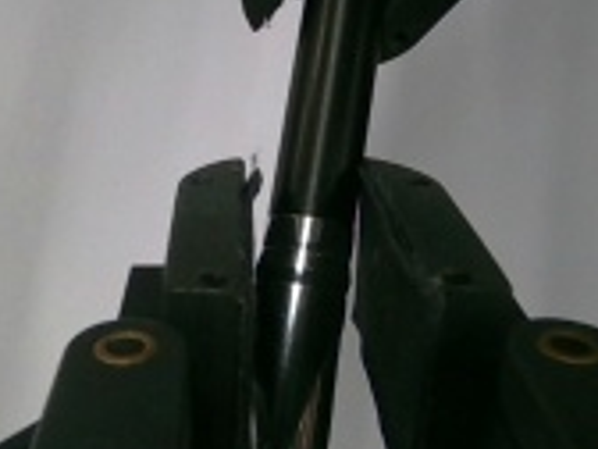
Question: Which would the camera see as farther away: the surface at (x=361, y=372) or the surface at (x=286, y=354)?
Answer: the surface at (x=361, y=372)

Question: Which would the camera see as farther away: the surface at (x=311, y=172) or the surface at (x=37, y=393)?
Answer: the surface at (x=37, y=393)

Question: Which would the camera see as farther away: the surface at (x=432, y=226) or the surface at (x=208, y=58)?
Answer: the surface at (x=208, y=58)

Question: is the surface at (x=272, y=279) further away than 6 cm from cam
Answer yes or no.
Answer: yes

